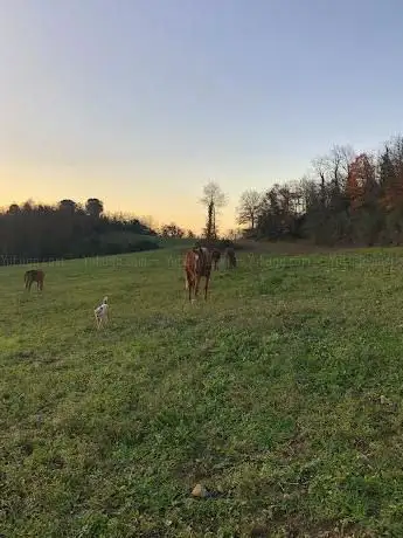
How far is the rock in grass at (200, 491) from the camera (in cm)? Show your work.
Endpoints: (190, 492), (207, 492)
True span ≈ 17.1 cm
Apparent span = 207 - 190 = 17 px
Focal length ≈ 520 px
Distance from the camera = focal length * true span / apparent span = 520 * 17.1 / 17 = 523.1 cm
